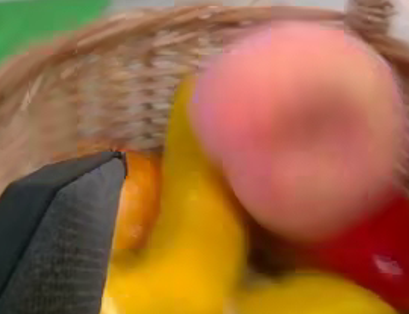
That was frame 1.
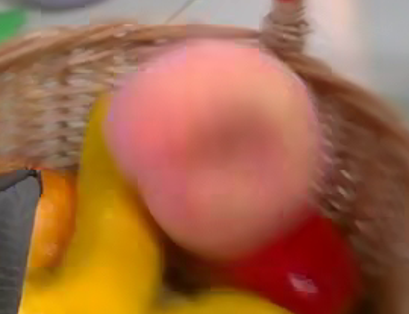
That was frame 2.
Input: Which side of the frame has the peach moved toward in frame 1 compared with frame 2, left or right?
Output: Right
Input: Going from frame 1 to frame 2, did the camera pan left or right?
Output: Right
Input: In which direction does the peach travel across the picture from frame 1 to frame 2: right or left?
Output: Left
